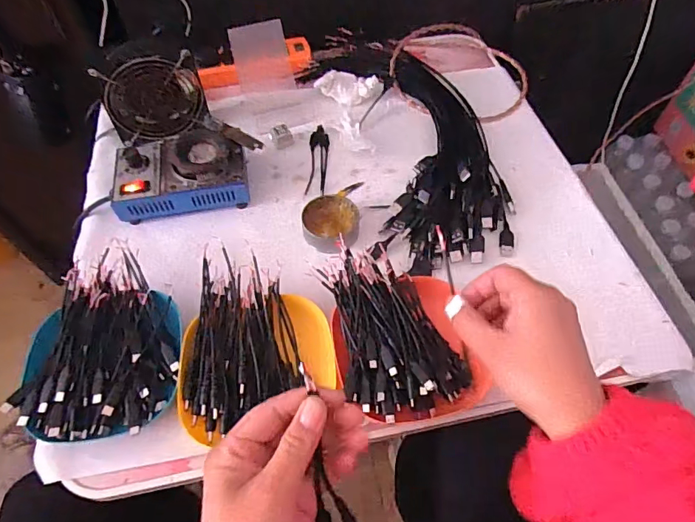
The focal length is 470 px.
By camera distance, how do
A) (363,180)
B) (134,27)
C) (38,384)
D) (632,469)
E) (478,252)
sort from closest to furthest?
(632,469) → (38,384) → (478,252) → (363,180) → (134,27)

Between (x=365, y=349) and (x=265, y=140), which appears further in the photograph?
(x=265, y=140)

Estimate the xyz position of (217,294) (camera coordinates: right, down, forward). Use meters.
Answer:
(-0.126, 0.033, 0.460)

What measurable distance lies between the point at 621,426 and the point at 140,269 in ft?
1.407

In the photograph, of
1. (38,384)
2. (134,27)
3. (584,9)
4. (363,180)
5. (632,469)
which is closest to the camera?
(632,469)

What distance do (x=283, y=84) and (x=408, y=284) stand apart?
37.8cm

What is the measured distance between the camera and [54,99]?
0.694 meters

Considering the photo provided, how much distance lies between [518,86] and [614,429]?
563 mm

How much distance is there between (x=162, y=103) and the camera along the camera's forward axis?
599mm

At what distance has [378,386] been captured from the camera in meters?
0.402

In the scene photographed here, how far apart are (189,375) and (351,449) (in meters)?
0.193

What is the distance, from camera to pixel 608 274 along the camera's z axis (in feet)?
1.656

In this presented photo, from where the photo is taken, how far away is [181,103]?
0.611 metres

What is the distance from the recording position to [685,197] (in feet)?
3.095

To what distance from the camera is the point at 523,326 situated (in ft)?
1.037

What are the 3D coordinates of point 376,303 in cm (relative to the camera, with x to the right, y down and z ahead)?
(2.7, 4.0, 44.4)

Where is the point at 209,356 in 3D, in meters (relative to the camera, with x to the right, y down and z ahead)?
(-0.125, 0.086, 0.430)

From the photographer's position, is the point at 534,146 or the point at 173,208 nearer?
the point at 173,208

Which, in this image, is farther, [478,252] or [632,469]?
[478,252]

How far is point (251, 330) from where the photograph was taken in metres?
0.447

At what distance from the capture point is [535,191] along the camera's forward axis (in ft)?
1.883

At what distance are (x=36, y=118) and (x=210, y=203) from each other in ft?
1.186

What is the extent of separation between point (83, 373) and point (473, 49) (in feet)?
2.224
